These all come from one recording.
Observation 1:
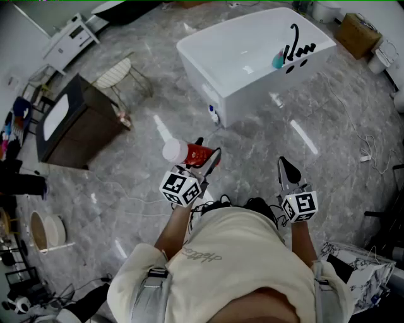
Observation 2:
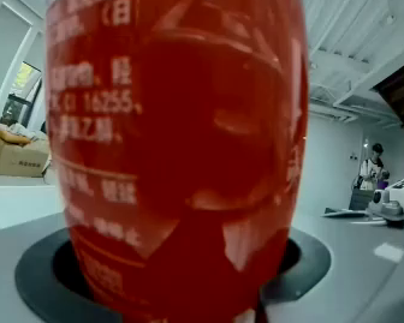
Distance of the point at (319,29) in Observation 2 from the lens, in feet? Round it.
5 feet

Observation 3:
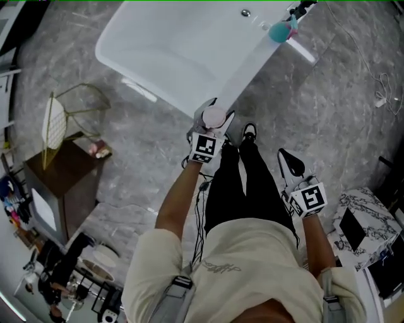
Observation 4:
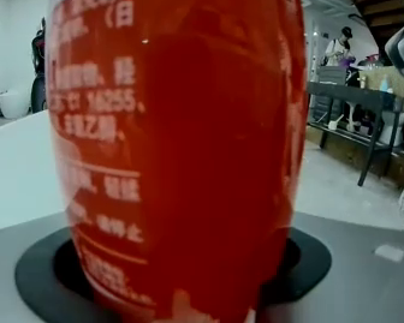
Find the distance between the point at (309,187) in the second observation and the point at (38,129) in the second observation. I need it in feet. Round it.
19 feet

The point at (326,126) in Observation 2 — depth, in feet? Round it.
12 feet

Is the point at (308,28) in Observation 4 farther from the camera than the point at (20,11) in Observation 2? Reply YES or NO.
YES

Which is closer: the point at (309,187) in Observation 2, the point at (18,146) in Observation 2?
The point at (18,146) in Observation 2

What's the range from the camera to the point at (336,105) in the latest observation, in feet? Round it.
7 feet

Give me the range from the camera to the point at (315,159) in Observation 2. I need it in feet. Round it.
12 feet

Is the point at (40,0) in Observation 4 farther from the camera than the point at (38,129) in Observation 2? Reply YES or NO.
NO

